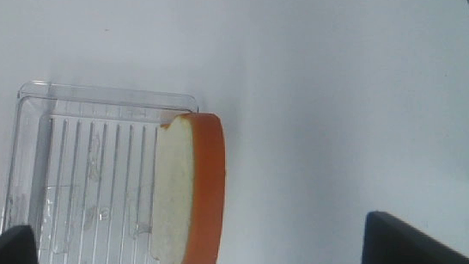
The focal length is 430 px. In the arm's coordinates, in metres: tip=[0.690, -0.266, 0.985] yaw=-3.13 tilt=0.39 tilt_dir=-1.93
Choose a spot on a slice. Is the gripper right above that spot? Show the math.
Slice: pixel (190, 165)
Going straight down, the gripper lands at: (144, 171)
Error right in the picture ≈ 0.018 m
Error up in the picture ≈ 0.015 m
Picture right, in the arm's axes = (cos(yaw), sin(yaw)) = (cos(-3.13), sin(-3.13)) = (-1.000, -0.012)
Picture up, in the arm's axes = (-sin(yaw), cos(yaw)) = (0.012, -1.000)
Move = error right * picture right + error up * picture up = 0.018 * (-1.000, -0.012) + 0.015 * (0.012, -1.000) = (-0.018, -0.015) m
New position = tip + move = (0.690, -0.266) + (-0.018, -0.015) = (0.672, -0.281) m
Distance to move = sqrt((-0.018)^2 + (-0.015)^2) = 0.023 m
Lined up (within 0.02 m)? 0.023 >= 0.02, so no
